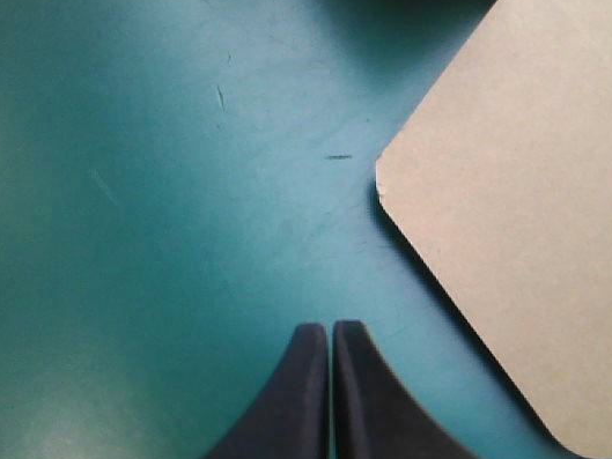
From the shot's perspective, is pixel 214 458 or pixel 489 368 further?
pixel 489 368

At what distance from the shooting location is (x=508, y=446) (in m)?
0.20

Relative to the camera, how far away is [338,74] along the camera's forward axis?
0.23m

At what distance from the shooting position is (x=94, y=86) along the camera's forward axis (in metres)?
0.23

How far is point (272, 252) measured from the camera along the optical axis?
0.21 metres

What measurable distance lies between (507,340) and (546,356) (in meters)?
0.01

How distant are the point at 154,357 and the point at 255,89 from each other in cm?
10.8

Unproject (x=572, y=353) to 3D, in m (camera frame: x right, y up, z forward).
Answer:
(0.093, -0.043, 0.200)

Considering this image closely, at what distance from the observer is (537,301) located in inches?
8.02

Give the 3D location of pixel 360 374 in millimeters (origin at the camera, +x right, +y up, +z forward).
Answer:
(9, -24, 94)

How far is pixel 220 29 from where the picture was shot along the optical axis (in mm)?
229

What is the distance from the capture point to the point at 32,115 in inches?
8.79

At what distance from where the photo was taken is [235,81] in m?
0.23

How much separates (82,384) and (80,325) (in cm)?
2.0

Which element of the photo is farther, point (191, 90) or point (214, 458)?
point (191, 90)

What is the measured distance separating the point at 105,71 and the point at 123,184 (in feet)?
0.15

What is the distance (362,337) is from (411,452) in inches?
1.43

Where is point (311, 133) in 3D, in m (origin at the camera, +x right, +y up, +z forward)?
(0.002, 0.037, 0.221)

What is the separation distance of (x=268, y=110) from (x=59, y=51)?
0.09 m

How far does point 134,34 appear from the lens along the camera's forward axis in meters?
0.23

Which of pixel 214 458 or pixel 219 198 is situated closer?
pixel 214 458
